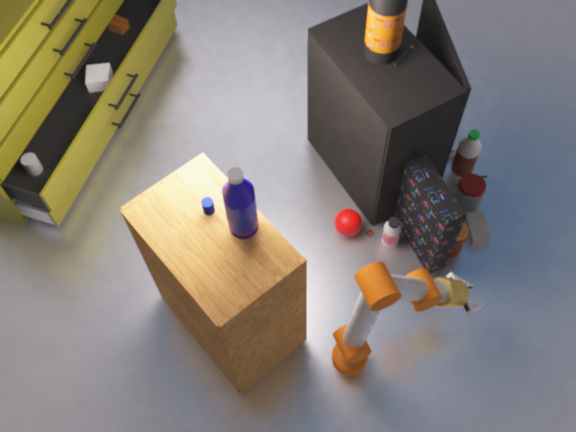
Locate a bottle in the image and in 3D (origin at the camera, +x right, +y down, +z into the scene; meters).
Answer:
[391,232], at (0.288, 0.046, 1.797)

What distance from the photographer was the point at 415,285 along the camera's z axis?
1.439m

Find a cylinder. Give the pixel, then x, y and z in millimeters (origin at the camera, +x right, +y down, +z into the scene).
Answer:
(208, 206), at (-166, -20, 1353)

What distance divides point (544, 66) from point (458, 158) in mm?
580

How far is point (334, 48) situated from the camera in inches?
64.57

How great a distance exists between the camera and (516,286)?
1.794 m

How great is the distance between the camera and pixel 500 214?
1911 millimetres

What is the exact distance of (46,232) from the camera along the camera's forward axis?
191.8 cm

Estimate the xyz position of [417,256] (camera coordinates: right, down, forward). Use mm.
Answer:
(367, 116, 1845)

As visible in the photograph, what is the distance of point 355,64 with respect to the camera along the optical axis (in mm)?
1610

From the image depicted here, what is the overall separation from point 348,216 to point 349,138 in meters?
0.229

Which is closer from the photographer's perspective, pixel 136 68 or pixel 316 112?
pixel 316 112

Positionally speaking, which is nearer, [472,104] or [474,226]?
[474,226]

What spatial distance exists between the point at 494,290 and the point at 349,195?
495 millimetres

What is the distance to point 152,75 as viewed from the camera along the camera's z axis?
2.225m

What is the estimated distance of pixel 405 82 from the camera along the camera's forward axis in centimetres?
157.7

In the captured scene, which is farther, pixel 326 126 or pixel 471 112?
pixel 471 112

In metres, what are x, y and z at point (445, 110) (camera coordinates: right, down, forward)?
(0.380, -0.256, 1.572)

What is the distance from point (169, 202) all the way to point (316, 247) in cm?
58.9
